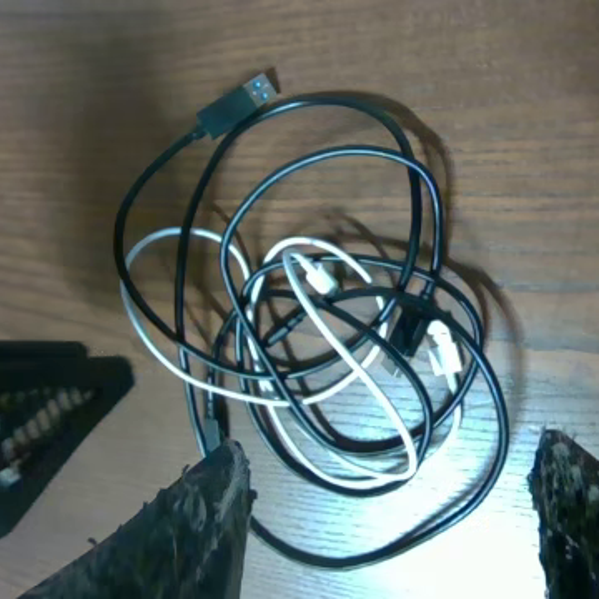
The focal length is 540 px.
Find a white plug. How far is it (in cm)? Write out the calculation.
Position in the image: (443, 355)
Edges: (438, 321), (447, 374)
Span in the image = √((447 - 438)² + (374 - 321)²) = 54 px
True span ≈ 2.6 cm
Depth = focal length × true span / span in the image = 540 × 2.6 / 54 = 26.0 cm
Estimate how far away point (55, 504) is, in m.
0.354
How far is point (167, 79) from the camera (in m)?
0.287
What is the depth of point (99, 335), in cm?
32.3
